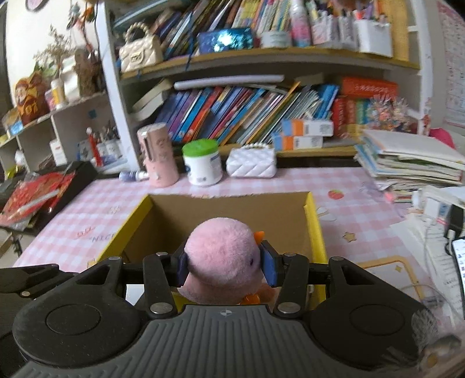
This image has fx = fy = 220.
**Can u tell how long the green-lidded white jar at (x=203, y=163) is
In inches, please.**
5.1 inches

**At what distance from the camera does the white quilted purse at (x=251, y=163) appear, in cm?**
53.7 centimetres

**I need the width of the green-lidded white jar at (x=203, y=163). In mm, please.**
90 millimetres

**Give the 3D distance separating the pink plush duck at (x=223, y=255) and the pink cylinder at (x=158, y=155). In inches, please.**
19.3 inches

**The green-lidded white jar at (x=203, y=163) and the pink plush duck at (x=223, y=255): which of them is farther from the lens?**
the green-lidded white jar

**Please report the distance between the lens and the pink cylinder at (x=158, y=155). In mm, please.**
548 millimetres

